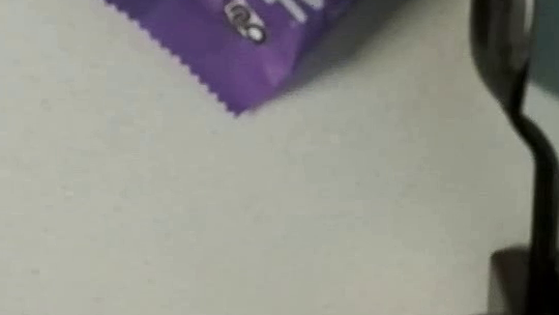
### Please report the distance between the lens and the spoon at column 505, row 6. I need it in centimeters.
roughly 13.3 cm

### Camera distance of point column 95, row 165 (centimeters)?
roughly 17.1 cm

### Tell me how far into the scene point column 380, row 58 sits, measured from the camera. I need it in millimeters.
roughly 155 mm

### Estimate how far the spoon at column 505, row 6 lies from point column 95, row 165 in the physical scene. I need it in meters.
roughly 0.092 m

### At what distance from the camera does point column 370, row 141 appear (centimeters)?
roughly 16.1 cm

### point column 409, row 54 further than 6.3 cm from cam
yes

